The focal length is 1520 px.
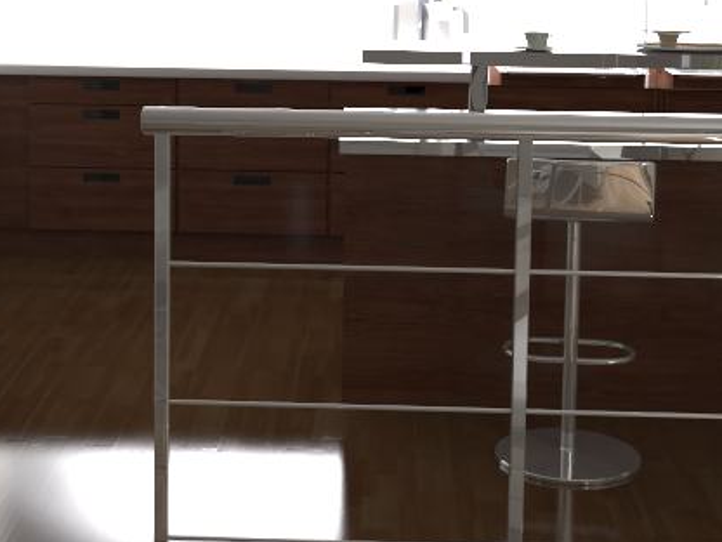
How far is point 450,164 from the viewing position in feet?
14.5

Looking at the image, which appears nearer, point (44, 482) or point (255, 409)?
point (44, 482)

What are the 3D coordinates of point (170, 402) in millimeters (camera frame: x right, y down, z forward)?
(-405, 274, 3296)

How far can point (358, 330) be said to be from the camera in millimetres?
4556

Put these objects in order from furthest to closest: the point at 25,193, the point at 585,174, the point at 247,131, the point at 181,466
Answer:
1. the point at 25,193
2. the point at 181,466
3. the point at 585,174
4. the point at 247,131

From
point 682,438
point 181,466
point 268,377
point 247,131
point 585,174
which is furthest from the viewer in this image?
point 268,377

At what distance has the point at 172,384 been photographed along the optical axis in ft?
15.5

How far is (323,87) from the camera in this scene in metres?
6.07

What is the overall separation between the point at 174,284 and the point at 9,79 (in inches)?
43.4

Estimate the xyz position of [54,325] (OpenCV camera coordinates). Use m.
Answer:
(-1.06, 0.18, 5.32)

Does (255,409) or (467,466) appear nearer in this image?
(467,466)

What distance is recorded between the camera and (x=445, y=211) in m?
4.47

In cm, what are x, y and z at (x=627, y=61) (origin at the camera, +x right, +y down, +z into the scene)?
(74, -58, 418)

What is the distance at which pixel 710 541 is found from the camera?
3716 mm

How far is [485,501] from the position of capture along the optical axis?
154 inches

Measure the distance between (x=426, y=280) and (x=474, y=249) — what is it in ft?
0.56

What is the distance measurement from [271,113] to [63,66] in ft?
10.2

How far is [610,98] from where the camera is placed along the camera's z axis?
6079 mm

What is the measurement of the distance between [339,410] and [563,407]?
706mm

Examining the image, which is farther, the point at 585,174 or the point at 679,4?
the point at 679,4

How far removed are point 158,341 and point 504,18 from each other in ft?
12.3

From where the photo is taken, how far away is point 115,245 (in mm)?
6270

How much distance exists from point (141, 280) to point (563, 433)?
228 cm
